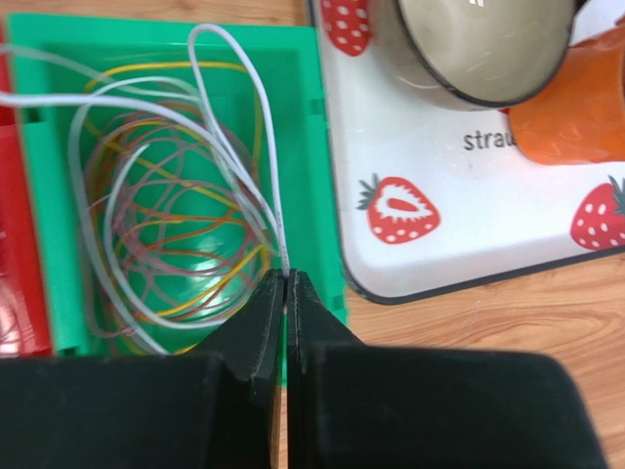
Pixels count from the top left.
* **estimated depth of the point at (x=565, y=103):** 11.2 inches.
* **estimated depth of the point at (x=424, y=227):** 12.0 inches.
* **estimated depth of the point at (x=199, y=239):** 9.5 inches.
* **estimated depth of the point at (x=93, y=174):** 8.2 inches.
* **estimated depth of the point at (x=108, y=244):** 8.2 inches.
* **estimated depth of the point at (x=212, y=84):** 8.3 inches.
